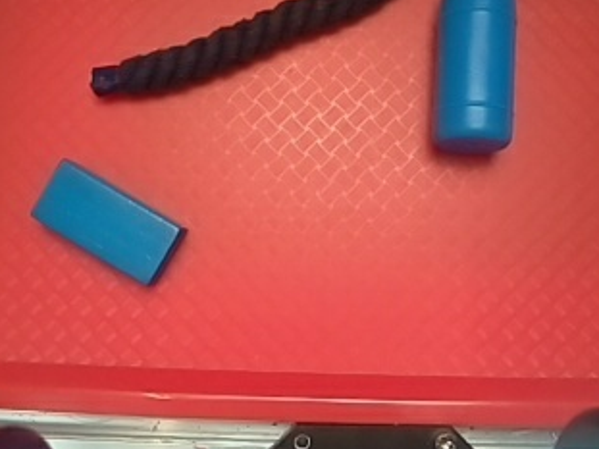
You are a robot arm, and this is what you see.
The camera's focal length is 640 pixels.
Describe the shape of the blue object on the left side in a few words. A rectangular block
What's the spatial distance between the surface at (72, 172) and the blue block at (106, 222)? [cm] 2.8 centimetres
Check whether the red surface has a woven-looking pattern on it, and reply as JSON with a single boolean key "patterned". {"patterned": true}
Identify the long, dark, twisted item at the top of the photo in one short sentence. It is a piece of dark braided rope.
